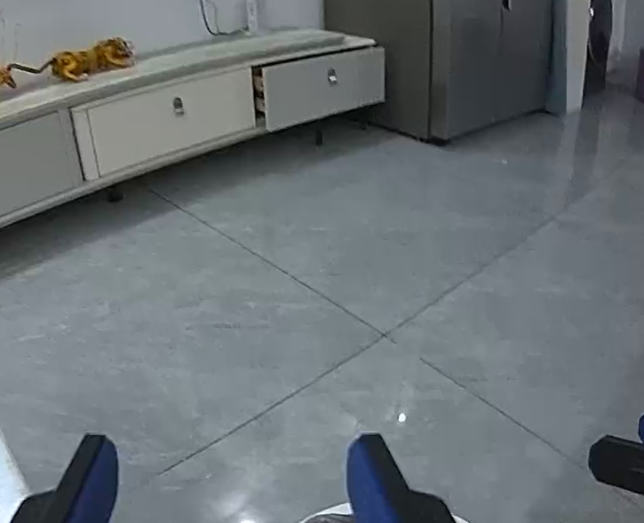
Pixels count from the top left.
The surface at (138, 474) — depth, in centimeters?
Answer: I'd estimate 77.3 centimeters.
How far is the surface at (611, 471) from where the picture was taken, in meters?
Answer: Approximately 0.179 meters.
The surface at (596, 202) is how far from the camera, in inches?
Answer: Around 65.4 inches.
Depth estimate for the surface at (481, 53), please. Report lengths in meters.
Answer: Roughly 1.937 meters.
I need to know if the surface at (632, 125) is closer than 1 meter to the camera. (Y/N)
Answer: N
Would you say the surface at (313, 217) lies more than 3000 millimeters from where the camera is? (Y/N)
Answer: N
